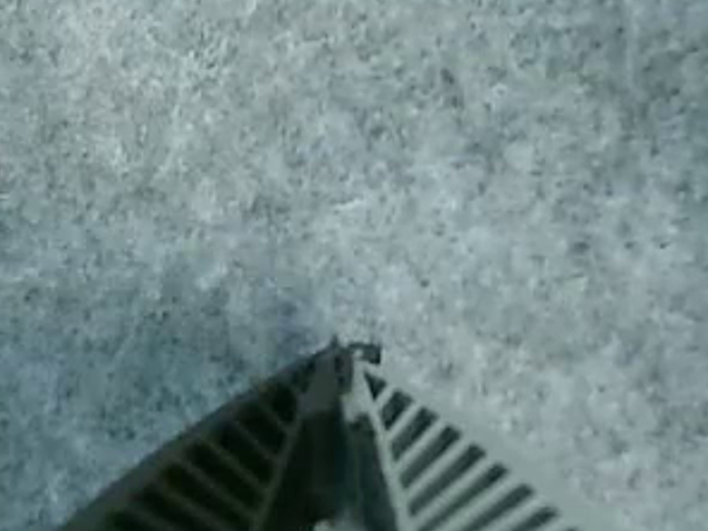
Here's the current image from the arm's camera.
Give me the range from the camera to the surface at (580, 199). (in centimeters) Approximately 13.4 centimeters
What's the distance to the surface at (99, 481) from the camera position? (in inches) Approximately 5.5 inches
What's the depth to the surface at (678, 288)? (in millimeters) Approximately 131 millimeters
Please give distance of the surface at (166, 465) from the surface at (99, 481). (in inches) Approximately 1.5 inches
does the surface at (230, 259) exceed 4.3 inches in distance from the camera Yes
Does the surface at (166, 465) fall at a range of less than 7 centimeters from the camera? No
